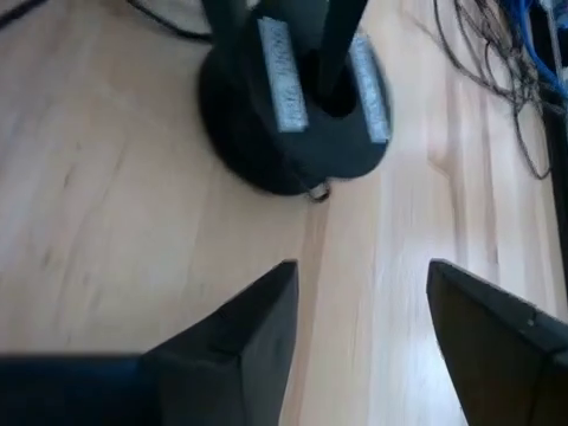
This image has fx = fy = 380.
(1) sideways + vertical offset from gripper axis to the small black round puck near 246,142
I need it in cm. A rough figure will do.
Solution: left 4; up 3
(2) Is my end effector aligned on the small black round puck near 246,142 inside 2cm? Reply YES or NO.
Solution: NO
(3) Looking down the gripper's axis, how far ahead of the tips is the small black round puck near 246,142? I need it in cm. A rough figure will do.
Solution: 4
